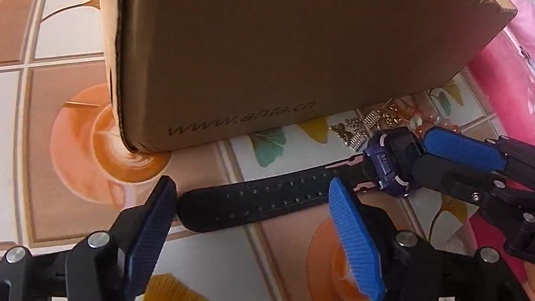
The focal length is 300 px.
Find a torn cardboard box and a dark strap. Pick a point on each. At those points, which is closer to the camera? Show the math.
Torn cardboard box: pixel (277, 15), depth ~ 8.1 cm
Dark strap: pixel (267, 195), depth ~ 13.6 cm
Comparison: 8.1 < 13.6
Answer: torn cardboard box
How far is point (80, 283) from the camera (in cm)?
5.5
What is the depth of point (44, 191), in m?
0.102
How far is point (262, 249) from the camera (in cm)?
12.3
